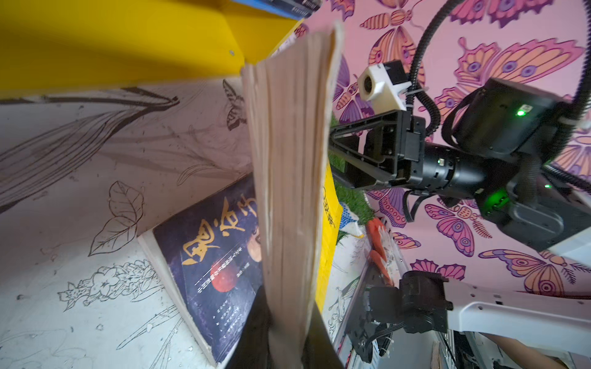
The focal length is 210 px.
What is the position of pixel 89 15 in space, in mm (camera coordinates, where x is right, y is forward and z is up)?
(-209, 222, 167)

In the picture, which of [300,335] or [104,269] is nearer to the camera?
[300,335]

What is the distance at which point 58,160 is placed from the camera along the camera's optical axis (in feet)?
0.592

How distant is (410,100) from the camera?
0.249 metres

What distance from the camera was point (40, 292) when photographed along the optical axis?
0.153m

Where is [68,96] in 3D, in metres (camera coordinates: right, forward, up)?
(-0.206, 0.198, 0.075)

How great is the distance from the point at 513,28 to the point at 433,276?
50.2 cm

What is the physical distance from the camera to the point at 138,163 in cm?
22.4

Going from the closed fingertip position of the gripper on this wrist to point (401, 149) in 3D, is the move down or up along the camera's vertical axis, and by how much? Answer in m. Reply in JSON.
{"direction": "up", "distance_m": 0.079}

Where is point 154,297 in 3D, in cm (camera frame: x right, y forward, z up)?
(-12.4, 20.1, -10.6)

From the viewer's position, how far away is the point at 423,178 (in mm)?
232

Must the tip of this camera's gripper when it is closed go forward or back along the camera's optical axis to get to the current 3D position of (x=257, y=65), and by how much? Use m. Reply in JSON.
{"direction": "back", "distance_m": 0.037}

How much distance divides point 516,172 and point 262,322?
0.292m

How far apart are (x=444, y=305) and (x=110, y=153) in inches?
19.82

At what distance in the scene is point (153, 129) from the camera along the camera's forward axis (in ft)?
0.808

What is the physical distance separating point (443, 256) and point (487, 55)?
509 mm

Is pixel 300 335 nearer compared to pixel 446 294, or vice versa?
pixel 300 335

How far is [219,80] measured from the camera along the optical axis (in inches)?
13.62

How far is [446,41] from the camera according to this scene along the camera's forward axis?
0.485m

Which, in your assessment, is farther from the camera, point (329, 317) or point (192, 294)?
point (329, 317)

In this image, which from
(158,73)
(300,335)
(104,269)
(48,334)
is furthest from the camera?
(158,73)

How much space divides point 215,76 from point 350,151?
25.8 cm

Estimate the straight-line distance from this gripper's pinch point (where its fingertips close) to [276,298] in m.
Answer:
0.029

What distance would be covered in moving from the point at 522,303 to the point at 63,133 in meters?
0.609

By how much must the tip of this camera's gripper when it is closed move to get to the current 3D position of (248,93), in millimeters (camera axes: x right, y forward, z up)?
(-9, -34, 74)

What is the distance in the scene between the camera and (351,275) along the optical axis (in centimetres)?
45.2

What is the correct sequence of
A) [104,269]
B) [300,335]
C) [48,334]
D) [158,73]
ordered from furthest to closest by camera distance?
[158,73]
[104,269]
[48,334]
[300,335]
